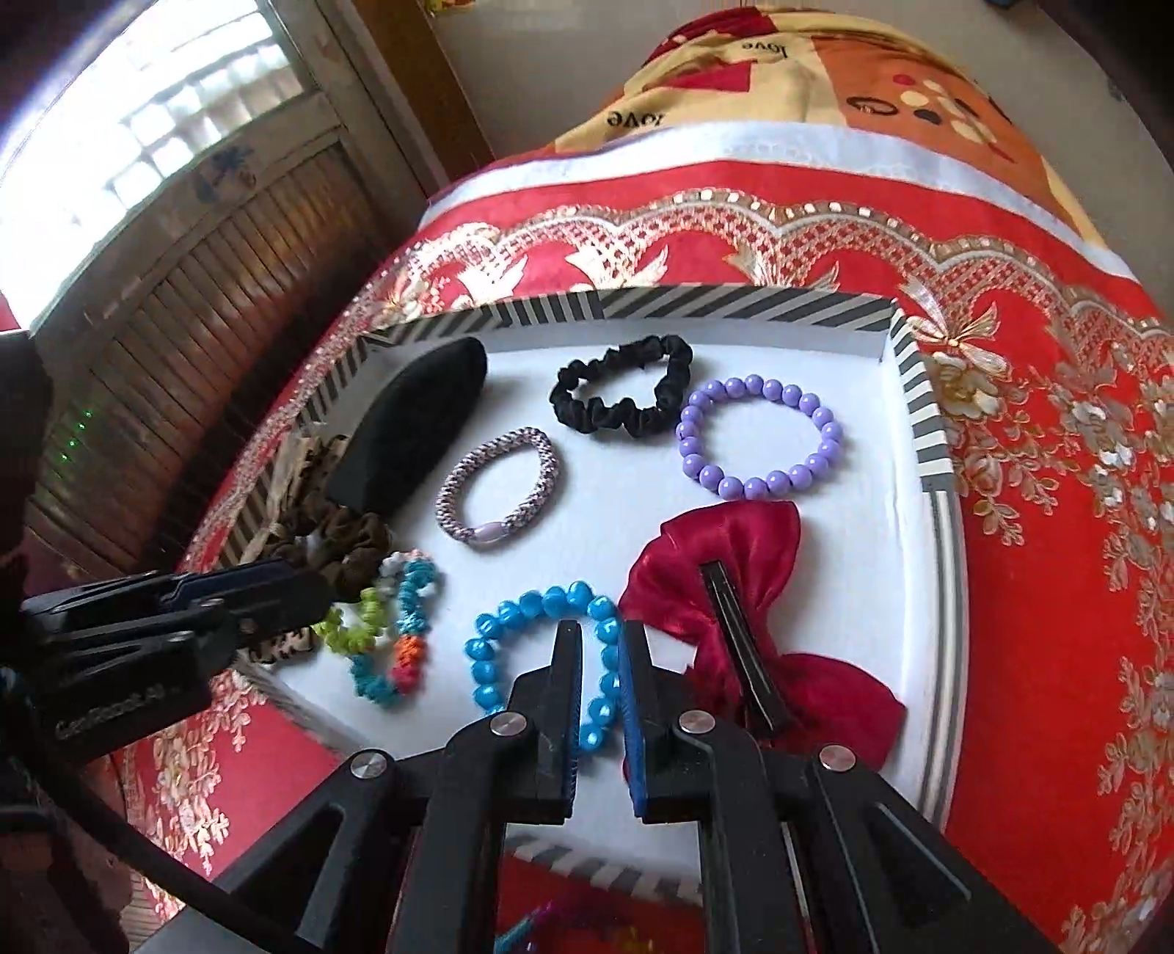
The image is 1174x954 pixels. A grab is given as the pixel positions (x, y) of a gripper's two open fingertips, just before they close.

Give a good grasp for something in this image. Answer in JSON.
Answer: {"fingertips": [[497, 560], [498, 430]]}

